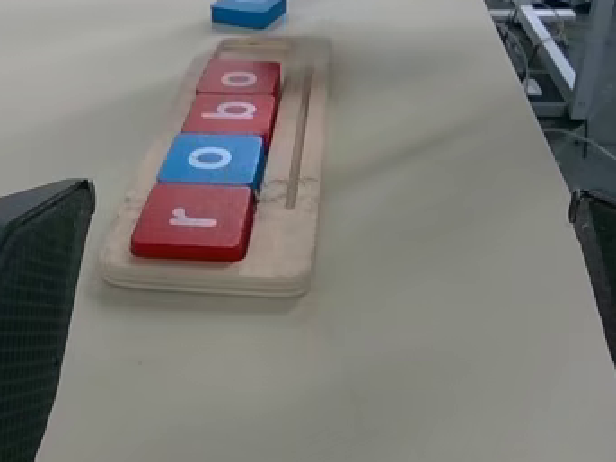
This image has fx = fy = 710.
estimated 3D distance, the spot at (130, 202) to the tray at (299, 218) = 5 centimetres
